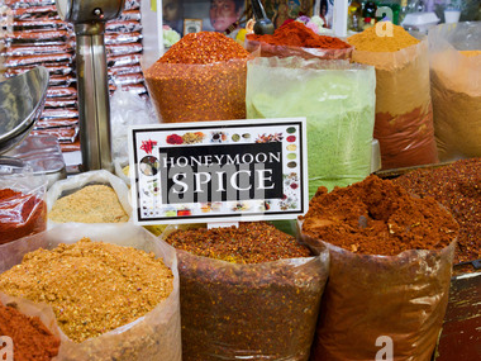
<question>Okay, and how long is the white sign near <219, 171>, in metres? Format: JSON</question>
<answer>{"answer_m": 0.33}</answer>
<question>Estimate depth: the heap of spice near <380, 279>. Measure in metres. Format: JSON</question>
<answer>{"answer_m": 1.36}</answer>
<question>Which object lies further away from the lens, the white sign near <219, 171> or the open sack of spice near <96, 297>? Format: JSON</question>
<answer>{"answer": "white sign"}</answer>
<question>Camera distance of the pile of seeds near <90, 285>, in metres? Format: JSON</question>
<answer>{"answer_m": 1.28}</answer>
